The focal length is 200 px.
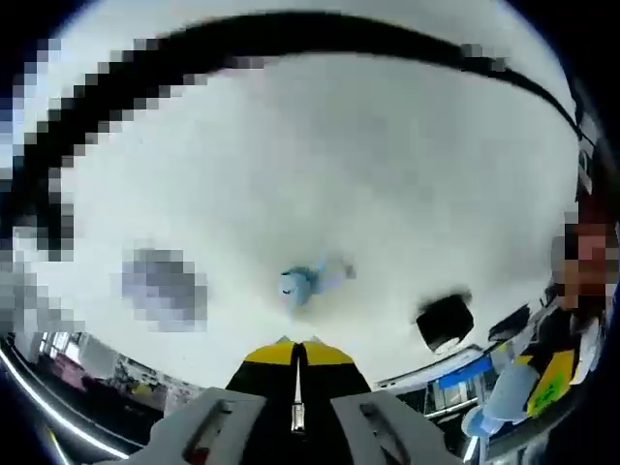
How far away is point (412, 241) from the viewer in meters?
0.09

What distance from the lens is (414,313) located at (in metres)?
0.14

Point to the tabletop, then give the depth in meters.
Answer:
(320, 165), 0.063 meters

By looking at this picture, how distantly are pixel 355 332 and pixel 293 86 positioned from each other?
167mm

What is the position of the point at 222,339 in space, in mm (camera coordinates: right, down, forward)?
(-78, 92, 172)

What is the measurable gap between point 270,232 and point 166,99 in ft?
0.22

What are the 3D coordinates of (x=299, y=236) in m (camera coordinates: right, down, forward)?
(-0.001, -0.003, 0.084)

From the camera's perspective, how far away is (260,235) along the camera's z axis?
0.08 metres

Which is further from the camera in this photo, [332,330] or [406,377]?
[406,377]

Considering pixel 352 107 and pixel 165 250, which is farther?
pixel 165 250

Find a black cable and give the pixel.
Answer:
(320,31)

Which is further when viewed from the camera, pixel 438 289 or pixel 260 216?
pixel 438 289

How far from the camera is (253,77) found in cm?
4.3

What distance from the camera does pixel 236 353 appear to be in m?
0.20

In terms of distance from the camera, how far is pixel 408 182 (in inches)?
2.58

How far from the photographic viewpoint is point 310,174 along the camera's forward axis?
0.07 meters

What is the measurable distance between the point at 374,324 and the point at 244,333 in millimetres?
107

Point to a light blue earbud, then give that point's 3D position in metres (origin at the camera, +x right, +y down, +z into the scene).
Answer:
(302, 282), at (0.000, 0.019, 0.101)

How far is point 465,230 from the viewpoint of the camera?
0.261 feet
